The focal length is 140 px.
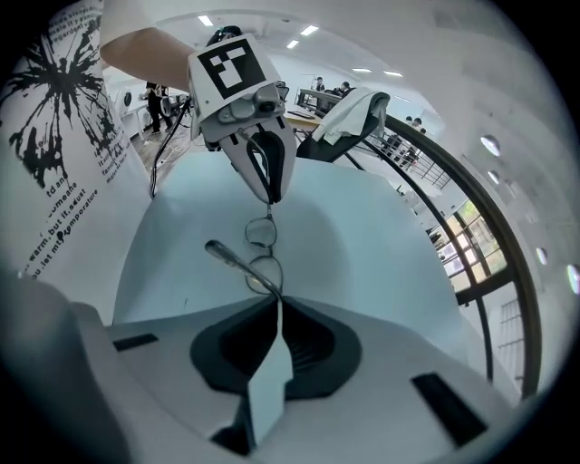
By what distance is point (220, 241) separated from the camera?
21.1cm

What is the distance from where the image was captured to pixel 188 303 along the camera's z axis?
0.491ft

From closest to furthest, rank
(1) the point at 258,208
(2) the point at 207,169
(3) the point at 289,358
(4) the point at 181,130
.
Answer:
1. (3) the point at 289,358
2. (1) the point at 258,208
3. (2) the point at 207,169
4. (4) the point at 181,130

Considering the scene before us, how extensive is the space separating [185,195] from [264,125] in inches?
8.54

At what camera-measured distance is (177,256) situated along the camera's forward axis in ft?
0.591

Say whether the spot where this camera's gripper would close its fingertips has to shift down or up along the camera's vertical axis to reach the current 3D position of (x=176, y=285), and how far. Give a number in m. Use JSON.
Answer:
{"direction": "down", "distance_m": 0.023}

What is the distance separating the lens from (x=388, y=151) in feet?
11.384

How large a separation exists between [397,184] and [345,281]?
429.4 centimetres

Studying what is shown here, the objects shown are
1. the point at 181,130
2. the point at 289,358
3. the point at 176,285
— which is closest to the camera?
the point at 289,358

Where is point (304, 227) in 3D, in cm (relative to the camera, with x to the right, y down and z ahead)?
(3.6, -0.7, 26.0)

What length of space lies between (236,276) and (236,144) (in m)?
0.177

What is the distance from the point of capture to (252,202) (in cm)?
27.0

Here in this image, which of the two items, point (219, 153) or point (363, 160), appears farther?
point (363, 160)

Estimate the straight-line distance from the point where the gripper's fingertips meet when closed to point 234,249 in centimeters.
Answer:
12.7

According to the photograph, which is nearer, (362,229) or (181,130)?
(362,229)

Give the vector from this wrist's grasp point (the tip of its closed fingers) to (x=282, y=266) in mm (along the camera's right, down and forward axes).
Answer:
(3, 2, 102)

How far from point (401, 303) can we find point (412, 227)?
11.43 inches

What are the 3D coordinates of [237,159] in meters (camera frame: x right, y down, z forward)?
(-0.058, -0.089, 0.151)

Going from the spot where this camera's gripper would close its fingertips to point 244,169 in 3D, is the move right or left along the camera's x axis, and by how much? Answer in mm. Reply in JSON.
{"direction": "left", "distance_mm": 44}

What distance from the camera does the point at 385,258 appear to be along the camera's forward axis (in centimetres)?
26.0

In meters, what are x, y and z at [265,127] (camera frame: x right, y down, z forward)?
(-0.024, -0.132, 0.148)

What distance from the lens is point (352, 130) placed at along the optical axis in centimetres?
51.3

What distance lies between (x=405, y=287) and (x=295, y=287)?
0.250m

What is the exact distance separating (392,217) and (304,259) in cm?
34.3

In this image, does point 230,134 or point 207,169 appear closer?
point 230,134

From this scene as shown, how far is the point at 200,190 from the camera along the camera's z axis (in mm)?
261

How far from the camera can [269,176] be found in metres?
0.193
